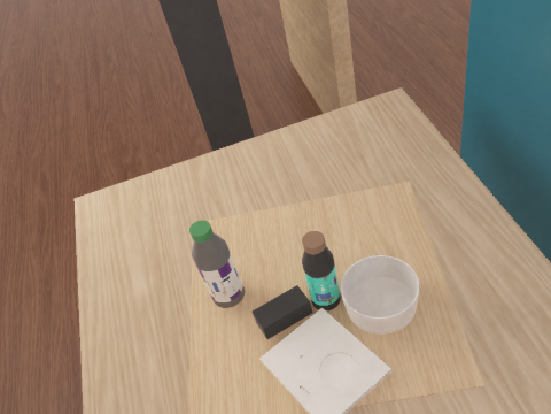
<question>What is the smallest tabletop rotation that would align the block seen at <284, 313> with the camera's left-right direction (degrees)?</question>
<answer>Around 29°</answer>
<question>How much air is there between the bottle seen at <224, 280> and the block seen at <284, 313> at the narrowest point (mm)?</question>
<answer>Around 48 millimeters</answer>
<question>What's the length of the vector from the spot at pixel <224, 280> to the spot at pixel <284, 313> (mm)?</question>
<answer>Around 99 millimeters</answer>
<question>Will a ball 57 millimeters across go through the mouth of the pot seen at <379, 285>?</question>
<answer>Yes</answer>
